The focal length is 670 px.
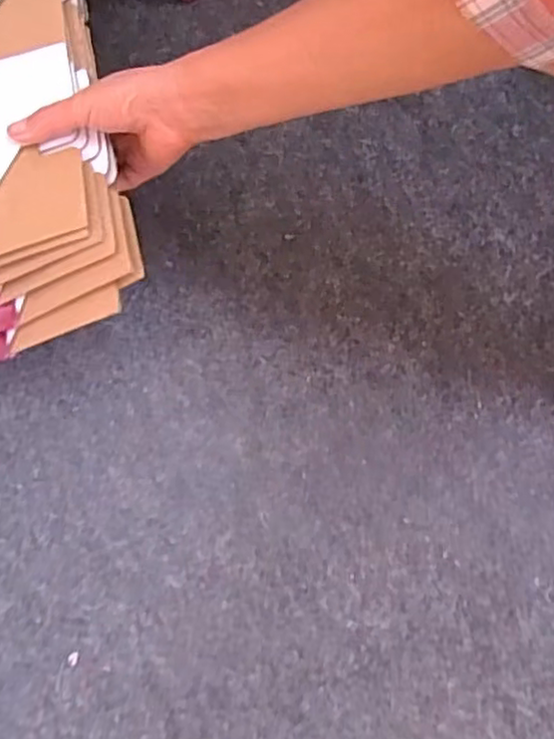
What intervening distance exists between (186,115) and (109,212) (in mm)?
80

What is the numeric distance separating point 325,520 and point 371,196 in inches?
9.80

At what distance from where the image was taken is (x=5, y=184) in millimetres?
437

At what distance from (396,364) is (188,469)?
175 mm

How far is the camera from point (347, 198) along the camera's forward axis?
545 millimetres

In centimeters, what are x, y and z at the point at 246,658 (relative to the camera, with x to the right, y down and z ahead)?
(-1.9, 18.7, 54.8)

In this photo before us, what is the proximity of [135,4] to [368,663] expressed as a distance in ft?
1.838

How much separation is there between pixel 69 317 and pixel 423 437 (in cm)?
27.2

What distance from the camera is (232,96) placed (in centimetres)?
36.5

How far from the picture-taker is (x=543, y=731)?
53.0 centimetres

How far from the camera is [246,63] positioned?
347 mm

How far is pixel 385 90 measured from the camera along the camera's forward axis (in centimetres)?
32.7

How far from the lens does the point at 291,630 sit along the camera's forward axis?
54.5 cm

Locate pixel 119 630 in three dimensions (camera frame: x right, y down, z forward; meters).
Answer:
(-0.109, 0.169, 0.552)

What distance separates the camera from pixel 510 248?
1.744 ft

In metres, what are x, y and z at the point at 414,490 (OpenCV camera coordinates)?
(0.102, 0.080, 0.537)

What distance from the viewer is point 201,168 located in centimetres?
55.0

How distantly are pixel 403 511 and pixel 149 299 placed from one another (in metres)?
0.250
